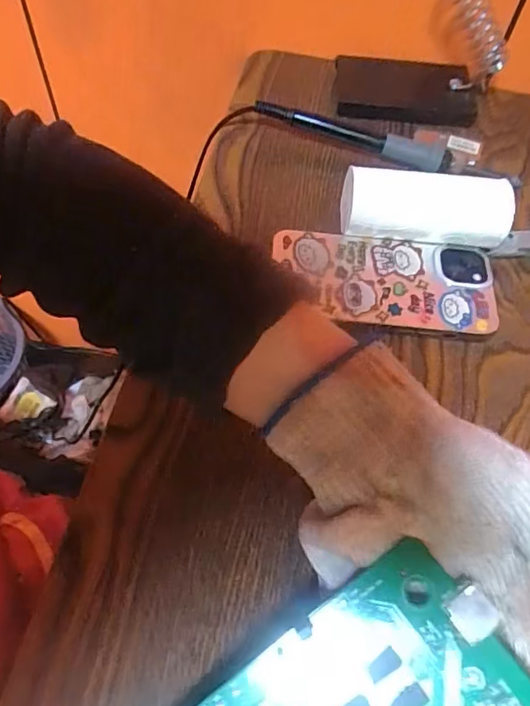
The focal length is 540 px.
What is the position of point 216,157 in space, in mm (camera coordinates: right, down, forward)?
(-37, -149, 409)

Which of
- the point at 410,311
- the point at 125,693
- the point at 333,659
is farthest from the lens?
the point at 410,311

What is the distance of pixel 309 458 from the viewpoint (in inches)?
8.38

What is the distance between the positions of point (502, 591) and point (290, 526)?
103 mm

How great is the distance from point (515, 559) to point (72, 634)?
0.192 metres

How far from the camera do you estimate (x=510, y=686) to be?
0.612 feet

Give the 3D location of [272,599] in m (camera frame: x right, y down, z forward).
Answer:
(0.004, 0.116, 0.254)

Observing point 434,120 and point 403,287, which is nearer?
point 403,287

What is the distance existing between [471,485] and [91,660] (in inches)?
7.19

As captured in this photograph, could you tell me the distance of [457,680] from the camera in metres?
0.190

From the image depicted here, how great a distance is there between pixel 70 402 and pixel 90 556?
62.9 cm

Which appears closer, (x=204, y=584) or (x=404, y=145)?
(x=204, y=584)

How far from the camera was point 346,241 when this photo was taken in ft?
1.158

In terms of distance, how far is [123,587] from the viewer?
0.841 feet

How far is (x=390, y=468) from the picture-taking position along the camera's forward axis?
19.4 centimetres

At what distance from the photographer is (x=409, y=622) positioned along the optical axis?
0.198 m

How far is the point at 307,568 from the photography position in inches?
10.29

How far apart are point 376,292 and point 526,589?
7.32 inches

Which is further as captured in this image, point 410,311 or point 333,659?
point 410,311

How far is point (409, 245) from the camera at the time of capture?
0.355 meters

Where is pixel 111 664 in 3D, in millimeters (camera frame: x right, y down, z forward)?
(-68, 138, 239)

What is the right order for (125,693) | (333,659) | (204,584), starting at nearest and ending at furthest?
(333,659) < (125,693) < (204,584)

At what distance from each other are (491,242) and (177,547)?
26.4 centimetres
